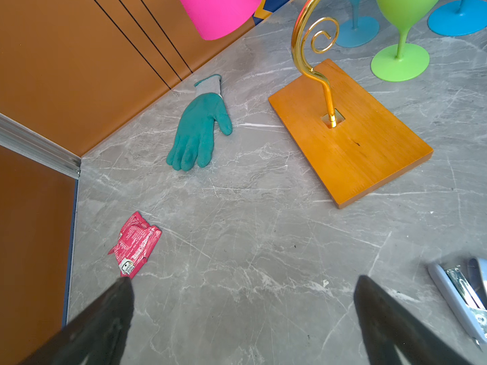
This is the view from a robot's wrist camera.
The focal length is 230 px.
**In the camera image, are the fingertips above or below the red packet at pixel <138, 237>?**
Below.

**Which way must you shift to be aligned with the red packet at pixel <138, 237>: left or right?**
Left.

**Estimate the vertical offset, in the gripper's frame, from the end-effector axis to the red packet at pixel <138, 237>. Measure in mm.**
192 millimetres down.

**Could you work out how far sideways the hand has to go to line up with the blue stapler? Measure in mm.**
197 millimetres to the right.

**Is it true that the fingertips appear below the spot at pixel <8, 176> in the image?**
Yes.

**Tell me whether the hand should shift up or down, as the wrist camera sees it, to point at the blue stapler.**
Down.

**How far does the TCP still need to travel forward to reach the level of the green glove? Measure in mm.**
About 385 millimetres.

